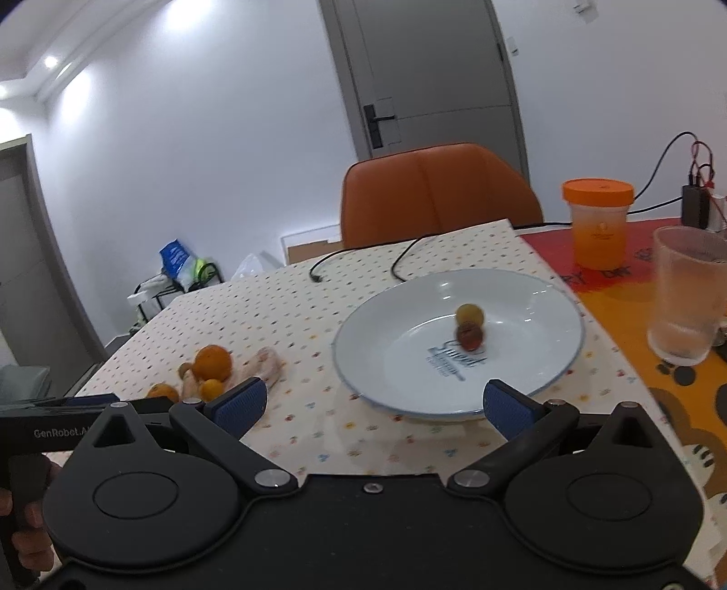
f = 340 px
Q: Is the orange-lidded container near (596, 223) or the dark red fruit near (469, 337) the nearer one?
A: dark red fruit
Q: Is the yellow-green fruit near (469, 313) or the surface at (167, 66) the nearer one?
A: yellow-green fruit near (469, 313)
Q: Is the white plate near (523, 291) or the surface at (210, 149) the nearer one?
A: white plate near (523, 291)
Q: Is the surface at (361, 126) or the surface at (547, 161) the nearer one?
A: surface at (547, 161)
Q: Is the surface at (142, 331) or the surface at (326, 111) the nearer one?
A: surface at (142, 331)
